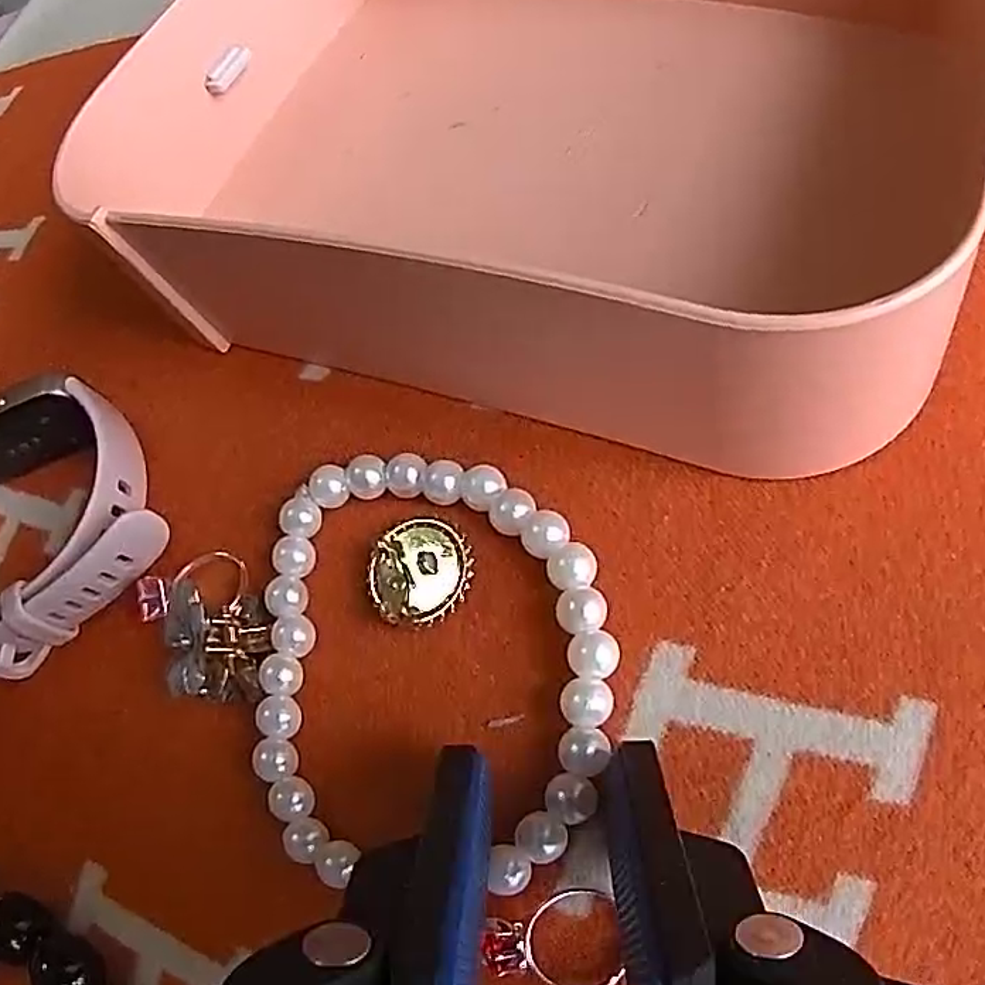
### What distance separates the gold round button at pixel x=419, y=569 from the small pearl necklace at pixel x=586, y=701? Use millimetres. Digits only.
37

